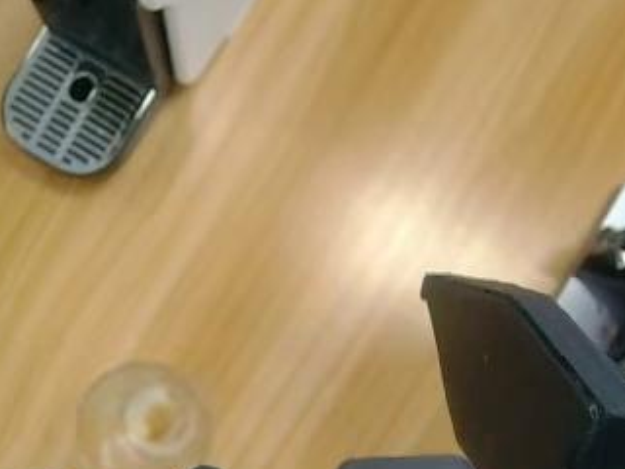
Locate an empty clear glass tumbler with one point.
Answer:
[145, 419]

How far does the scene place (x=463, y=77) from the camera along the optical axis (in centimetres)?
43.1

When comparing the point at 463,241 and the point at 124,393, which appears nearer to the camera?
the point at 124,393

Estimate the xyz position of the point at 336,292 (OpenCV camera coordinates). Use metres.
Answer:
(0.016, 0.038, 0.388)

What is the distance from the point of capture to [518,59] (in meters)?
0.44

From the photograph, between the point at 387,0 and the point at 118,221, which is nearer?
the point at 118,221

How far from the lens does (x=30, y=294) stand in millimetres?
362

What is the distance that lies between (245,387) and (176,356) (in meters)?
0.05

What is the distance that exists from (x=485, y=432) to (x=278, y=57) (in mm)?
355

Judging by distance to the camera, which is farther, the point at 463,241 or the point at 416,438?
the point at 463,241

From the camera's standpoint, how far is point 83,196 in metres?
0.38

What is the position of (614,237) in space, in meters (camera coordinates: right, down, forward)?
(0.177, 0.005, 0.384)

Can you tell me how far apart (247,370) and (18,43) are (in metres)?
0.27

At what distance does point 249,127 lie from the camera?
406 millimetres

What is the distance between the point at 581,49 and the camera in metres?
0.45

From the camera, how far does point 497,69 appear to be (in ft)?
1.43

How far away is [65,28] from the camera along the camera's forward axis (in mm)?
365
